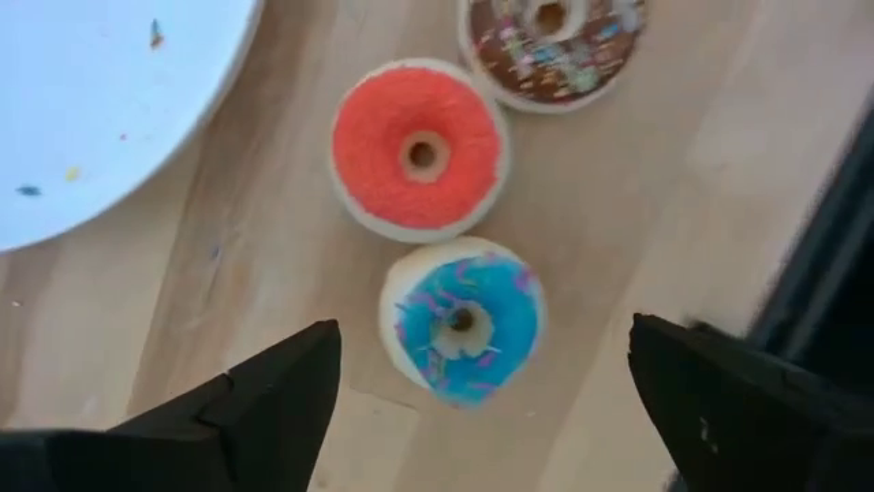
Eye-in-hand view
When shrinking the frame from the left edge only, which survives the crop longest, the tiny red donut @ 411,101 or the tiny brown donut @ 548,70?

the tiny brown donut

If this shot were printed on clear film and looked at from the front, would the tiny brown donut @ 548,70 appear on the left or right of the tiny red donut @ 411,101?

right

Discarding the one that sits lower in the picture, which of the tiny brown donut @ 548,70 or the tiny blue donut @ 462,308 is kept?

the tiny brown donut

